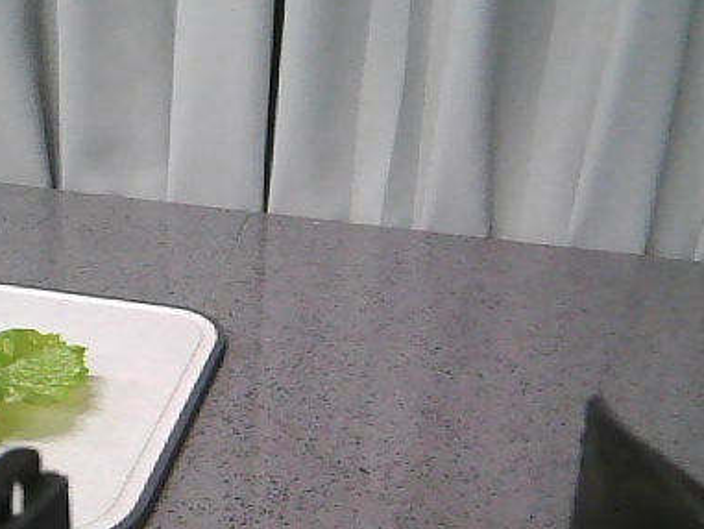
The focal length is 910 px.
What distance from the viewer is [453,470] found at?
0.50m

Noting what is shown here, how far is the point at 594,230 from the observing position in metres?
0.81

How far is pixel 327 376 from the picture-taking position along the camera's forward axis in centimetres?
57.4

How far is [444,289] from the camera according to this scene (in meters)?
0.71

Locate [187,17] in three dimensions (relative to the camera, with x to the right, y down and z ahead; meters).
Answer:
(-0.137, -0.205, 0.750)

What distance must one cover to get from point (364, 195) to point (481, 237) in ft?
0.36

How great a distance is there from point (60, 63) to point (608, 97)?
46.2 cm

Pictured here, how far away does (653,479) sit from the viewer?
0.324 ft

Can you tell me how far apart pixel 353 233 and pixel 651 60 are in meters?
0.28

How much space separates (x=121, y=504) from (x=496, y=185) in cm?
47.6

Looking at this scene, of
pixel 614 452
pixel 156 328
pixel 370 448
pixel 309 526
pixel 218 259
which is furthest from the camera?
pixel 218 259

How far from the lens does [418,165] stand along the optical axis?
31.71 inches

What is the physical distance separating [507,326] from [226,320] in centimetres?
20.2

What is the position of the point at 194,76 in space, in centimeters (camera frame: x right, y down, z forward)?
(-13.5, -16.1, 77.2)

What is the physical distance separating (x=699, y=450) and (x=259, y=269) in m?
0.33

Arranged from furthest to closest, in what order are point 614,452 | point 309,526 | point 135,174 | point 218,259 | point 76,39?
point 135,174 > point 76,39 > point 218,259 > point 309,526 > point 614,452

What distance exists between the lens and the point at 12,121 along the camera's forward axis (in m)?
0.80

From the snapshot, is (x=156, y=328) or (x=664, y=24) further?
(x=664, y=24)

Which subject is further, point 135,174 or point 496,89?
point 135,174

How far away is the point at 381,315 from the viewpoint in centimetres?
65.8

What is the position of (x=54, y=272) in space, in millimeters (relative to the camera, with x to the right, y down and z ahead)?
(-221, 6, 666)

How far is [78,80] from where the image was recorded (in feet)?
2.57

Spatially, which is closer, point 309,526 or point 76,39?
point 309,526
